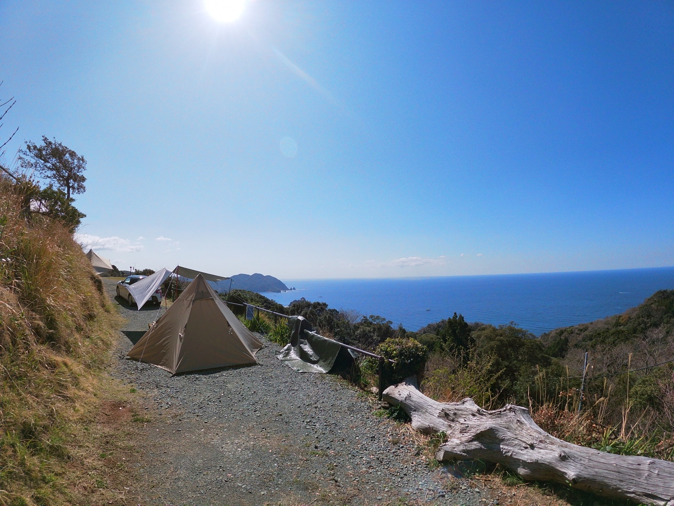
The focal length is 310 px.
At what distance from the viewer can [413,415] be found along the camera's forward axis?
4672 millimetres

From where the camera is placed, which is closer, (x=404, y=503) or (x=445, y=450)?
(x=404, y=503)

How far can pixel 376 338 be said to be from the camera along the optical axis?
13.6 meters

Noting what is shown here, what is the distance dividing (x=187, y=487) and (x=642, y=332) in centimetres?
3098

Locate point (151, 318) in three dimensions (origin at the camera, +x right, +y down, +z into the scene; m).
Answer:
(-7.69, 2.69, 12.97)

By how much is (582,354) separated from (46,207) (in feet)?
93.6

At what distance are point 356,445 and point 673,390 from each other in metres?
8.01

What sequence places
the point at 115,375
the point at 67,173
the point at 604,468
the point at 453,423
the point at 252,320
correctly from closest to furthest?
the point at 604,468 → the point at 453,423 → the point at 115,375 → the point at 252,320 → the point at 67,173

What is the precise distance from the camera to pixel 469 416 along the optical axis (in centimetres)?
408

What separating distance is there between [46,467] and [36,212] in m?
6.03

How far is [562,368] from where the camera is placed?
1602 cm

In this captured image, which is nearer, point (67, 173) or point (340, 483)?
point (340, 483)

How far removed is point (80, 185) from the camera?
1067 inches

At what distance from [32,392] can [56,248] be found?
3.30 metres

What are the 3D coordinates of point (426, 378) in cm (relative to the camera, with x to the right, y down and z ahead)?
(170, 239, 595)

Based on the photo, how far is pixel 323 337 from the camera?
781cm

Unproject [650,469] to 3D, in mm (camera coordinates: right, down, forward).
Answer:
(2688, 1853, 2684)

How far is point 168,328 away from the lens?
7.59 metres

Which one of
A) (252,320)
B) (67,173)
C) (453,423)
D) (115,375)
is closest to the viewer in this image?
(453,423)

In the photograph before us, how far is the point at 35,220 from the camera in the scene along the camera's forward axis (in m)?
6.02

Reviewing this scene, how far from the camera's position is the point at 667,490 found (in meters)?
2.55

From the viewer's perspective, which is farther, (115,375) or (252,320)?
(252,320)

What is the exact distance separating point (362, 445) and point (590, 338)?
30046mm
